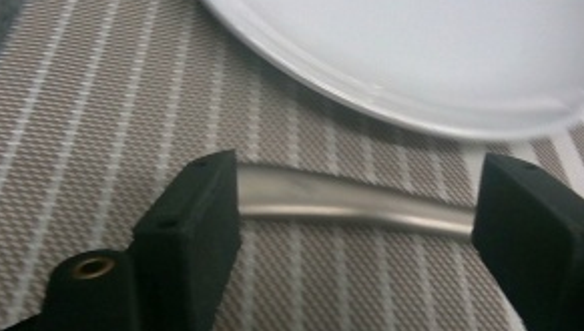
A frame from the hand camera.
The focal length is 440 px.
Input: Which is closest to the camera between the surface at (27,53) and the surface at (251,275)?
Output: The surface at (251,275).
Input: what depth is the surface at (530,67) at
I need it in meters.
Output: 0.186 m.
Input: what is distance of the surface at (265,307) to the camera
I need it in meters.
Output: 0.111 m.
